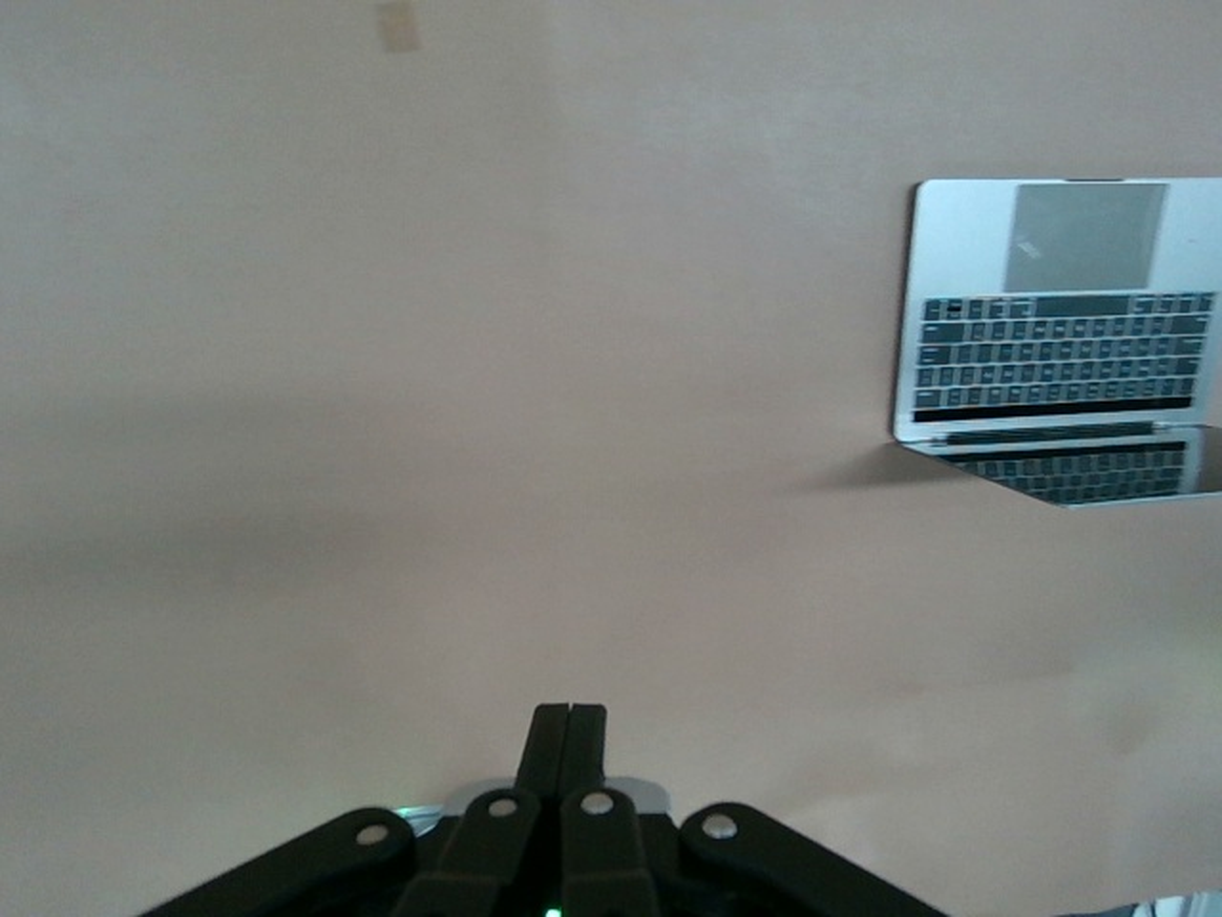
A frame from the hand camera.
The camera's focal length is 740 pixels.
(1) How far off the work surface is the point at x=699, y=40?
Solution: 0.0 centimetres
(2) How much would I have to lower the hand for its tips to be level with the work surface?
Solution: 43.6 centimetres
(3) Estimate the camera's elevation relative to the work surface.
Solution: 57.4 centimetres
